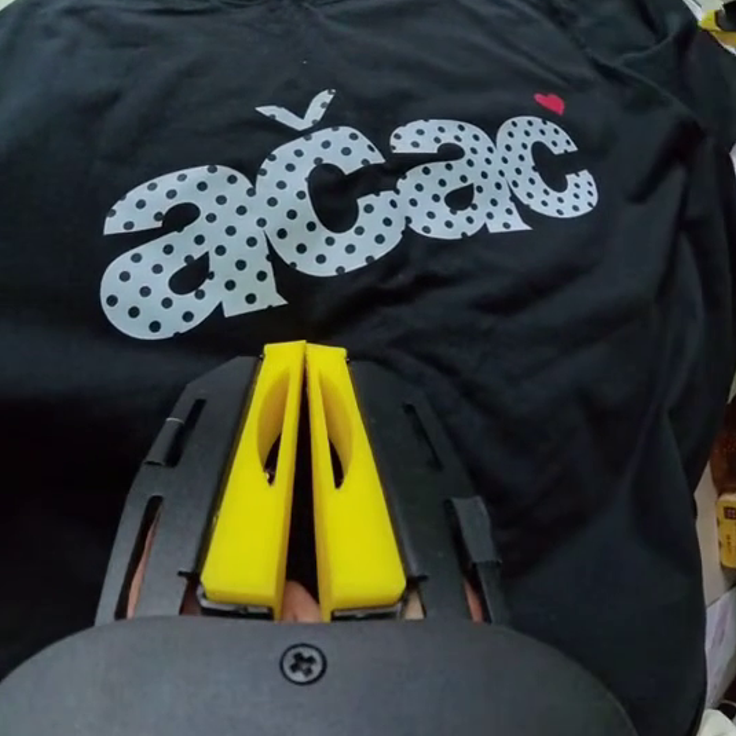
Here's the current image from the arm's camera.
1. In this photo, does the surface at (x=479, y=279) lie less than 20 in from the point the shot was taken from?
yes
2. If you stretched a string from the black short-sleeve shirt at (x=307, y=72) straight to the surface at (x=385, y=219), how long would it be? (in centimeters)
approx. 11.5 cm
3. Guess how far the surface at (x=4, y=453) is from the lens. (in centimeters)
approx. 11.7 cm
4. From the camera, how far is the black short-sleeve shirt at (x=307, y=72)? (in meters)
approx. 0.200 m
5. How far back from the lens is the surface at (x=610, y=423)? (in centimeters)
approx. 21.5 cm
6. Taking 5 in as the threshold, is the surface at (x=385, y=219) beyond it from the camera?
yes
